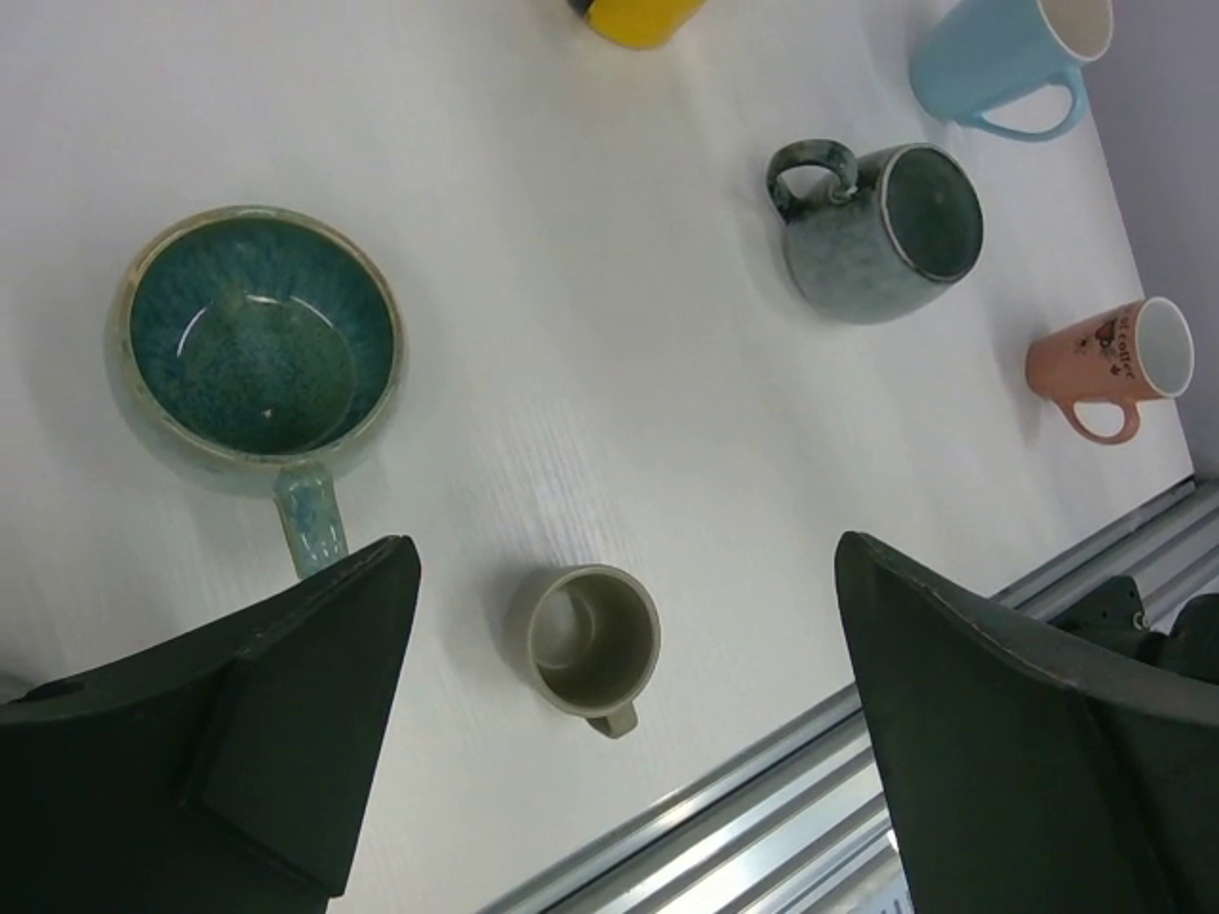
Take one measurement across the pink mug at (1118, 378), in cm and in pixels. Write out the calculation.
Physical size ≈ 8.1 cm
Edge pixels: (1093, 318), (1138, 427)
Size in the image = sqrt((1138 - 1093)^2 + (427 - 318)^2) = 118 px
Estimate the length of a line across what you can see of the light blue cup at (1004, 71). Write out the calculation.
Physical size ≈ 11.0 cm
Edge pixels: (911, 71), (1080, 71)
Size in the image = 1080 - 911 = 169 px
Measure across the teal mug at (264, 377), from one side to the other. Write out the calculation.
Physical size ≈ 9.7 cm
Edge pixels: (187, 469), (366, 259)
Size in the image = sqrt((366 - 187)^2 + (469 - 259)^2) = 276 px
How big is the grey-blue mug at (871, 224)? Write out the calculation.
Physical size ≈ 11.1 cm
Edge pixels: (784, 246), (976, 198)
Size in the image = sqrt((976 - 784)^2 + (246 - 198)^2) = 198 px
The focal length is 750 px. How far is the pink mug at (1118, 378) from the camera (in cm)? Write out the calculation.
Distance = focal length * physical size / size in the image = 750 * 8.1 / 118 = 51.5 cm
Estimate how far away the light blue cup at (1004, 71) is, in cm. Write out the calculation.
Distance = focal length * physical size / size in the image = 750 * 11.0 / 169 = 48.8 cm
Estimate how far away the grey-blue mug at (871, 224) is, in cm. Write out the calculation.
Distance = focal length * physical size / size in the image = 750 * 11.1 / 198 = 42.0 cm
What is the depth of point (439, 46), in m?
0.379
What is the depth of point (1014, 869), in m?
0.081
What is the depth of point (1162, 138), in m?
0.645
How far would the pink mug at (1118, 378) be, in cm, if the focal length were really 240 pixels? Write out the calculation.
Distance = focal length * physical size / size in the image = 240 * 8.1 / 118 = 16.5 cm
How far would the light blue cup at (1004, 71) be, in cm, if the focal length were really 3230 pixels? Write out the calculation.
Distance = focal length * physical size / size in the image = 3230 * 11.0 / 169 = 210.2 cm
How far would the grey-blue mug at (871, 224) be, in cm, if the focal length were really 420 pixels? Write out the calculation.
Distance = focal length * physical size / size in the image = 420 * 11.1 / 198 = 23.5 cm
